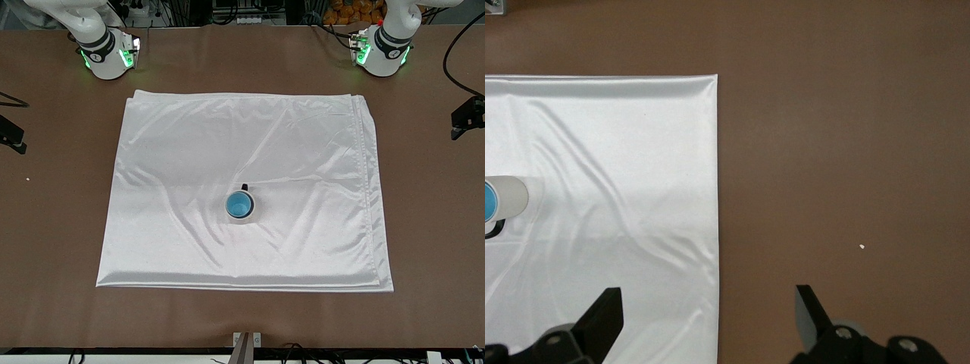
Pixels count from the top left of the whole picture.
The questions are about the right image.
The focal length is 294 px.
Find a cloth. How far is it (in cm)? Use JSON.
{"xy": [598, 190], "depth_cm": 60.7}
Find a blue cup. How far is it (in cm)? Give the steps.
Location: (487, 200)
Opposite edges: (491, 187), (491, 218)
Span in the image = 218 - 187 = 31 px
Physical span ~ 5.7 cm
Depth = focal length * physical span / span in the image = 294 * 5.7 / 31 = 54.1 cm
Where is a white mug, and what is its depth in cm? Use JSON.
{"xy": [511, 197], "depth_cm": 56.9}
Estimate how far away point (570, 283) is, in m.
0.623
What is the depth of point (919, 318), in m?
0.616
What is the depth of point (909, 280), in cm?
61.1
